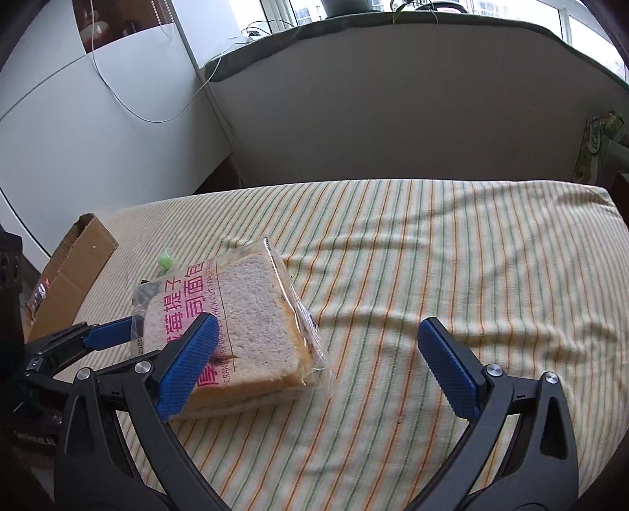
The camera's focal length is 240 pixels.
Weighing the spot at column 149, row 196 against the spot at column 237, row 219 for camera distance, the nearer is the spot at column 237, row 219.
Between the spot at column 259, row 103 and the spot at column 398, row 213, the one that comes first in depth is the spot at column 398, row 213.
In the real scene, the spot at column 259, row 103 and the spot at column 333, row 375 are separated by 67 centimetres, point to point.
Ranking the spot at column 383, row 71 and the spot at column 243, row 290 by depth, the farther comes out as the spot at column 383, row 71.
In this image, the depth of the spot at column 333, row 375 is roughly 11 centimetres.
